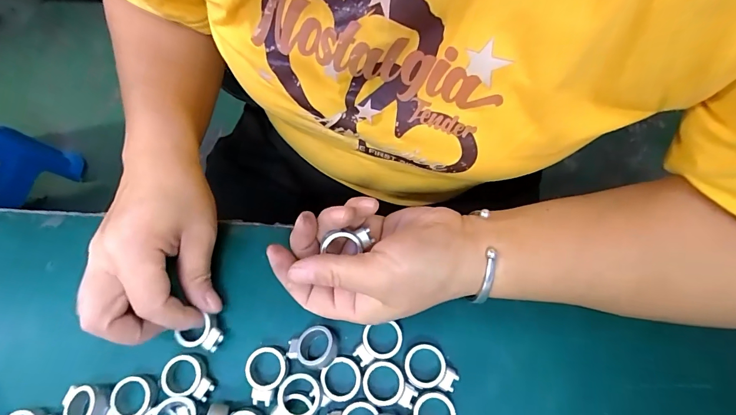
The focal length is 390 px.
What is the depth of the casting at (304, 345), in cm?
25.0
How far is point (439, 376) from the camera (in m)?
0.24
